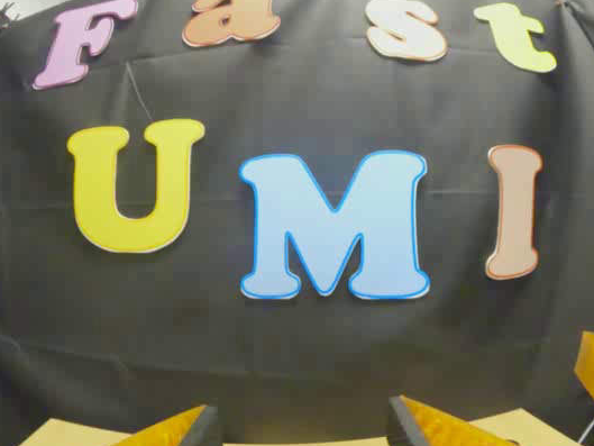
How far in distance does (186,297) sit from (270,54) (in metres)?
0.561

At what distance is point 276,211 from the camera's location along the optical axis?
624mm

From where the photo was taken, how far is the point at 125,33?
2.137 feet

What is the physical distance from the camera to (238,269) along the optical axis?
2.031 feet

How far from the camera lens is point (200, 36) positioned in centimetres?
65.0

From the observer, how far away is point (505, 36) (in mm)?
663

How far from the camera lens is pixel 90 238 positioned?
0.611 meters

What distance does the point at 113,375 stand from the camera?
598mm

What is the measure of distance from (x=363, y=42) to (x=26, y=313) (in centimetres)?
99.1

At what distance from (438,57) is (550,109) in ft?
1.035

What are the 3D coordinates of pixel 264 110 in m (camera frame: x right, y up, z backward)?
(-0.061, 0.240, -0.638)

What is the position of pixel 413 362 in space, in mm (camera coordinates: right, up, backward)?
(228, -306, -618)

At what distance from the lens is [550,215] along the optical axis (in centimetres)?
64.3

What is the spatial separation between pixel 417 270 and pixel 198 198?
16.78 inches

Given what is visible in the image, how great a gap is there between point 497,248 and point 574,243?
0.241 meters

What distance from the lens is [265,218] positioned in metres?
0.623

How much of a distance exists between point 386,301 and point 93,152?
2.173 feet

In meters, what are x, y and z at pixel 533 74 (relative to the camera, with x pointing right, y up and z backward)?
(0.577, 0.422, -0.660)
